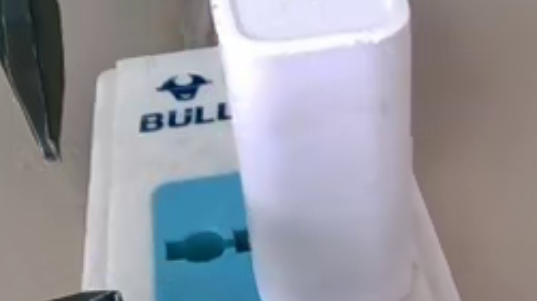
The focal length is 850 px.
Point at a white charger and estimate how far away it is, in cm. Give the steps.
Position in the image: (304, 112)
Opposite edges: (235, 124), (408, 99)
Size in the image = sqrt((408 - 235)**2 + (124 - 99)**2) = 175 px
Physical size ~ 2.3 cm
Depth = focal length * physical size / size in the image = 850 * 2.3 / 175 = 11.2 cm
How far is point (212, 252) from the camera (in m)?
0.14
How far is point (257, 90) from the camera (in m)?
0.11
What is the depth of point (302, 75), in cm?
10.5
